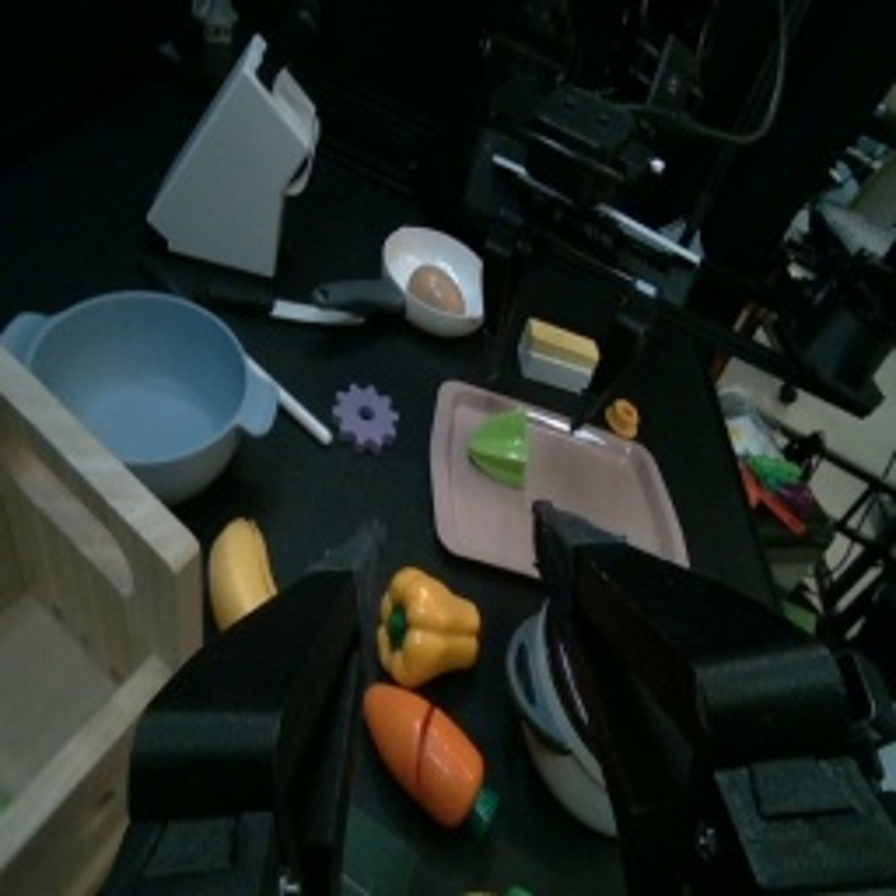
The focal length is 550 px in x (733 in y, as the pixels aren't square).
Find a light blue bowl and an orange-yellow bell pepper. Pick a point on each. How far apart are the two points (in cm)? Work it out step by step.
Light blue bowl: pixel (169, 390), depth ≈ 36.7 cm
Orange-yellow bell pepper: pixel (425, 631), depth ≈ 30.4 cm
Offset across the image ≈ 20.4 cm
Depth offset = 36.7 - 30.4 = 6.3 cm
Distance = √(offset across the image² + depth offset²) = √(20.4² + 6.3²) = 21.4 cm
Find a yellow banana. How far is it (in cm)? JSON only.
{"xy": [239, 579], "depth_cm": 28.9}
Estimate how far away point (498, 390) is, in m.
0.491
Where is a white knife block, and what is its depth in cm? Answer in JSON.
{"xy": [222, 201], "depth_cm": 43.9}
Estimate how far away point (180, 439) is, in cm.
35.4
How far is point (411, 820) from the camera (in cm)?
28.1
